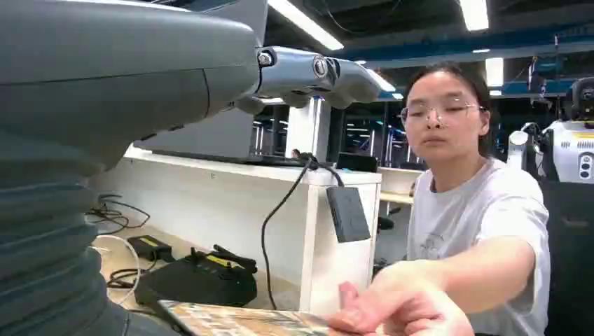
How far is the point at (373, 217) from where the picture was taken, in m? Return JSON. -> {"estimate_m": 0.496}
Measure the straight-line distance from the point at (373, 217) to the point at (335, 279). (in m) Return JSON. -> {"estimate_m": 0.122}
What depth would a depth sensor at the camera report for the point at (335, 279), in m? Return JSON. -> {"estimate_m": 0.435}
